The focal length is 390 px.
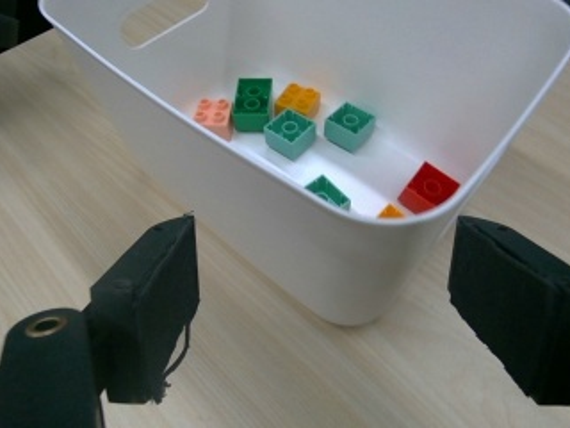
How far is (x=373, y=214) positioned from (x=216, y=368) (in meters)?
0.157

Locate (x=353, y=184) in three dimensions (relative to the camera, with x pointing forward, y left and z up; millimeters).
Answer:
(315, -56, 24)

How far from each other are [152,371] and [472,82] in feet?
0.863

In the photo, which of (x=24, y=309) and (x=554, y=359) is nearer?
(x=554, y=359)

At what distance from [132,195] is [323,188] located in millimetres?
160

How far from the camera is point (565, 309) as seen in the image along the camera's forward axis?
6.5 centimetres

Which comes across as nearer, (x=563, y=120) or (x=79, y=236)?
(x=79, y=236)

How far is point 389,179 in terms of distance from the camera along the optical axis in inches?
12.38

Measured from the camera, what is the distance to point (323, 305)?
0.229 meters

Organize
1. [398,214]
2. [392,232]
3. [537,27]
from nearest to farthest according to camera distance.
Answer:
[392,232] < [537,27] < [398,214]

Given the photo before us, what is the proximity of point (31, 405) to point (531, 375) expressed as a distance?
0.265 feet

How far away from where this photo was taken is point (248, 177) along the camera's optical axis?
16.0cm

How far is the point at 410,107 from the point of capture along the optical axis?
30.3cm

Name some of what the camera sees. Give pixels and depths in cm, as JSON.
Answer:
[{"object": "red brick", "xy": [428, 188], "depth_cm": 28.9}, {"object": "dark green brick", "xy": [253, 100], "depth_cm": 34.1}]

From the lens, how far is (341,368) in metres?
0.243

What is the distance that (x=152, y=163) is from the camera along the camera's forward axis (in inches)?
10.71

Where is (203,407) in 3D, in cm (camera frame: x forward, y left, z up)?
(23.6, 4.9, -11.8)

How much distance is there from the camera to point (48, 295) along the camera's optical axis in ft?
0.921
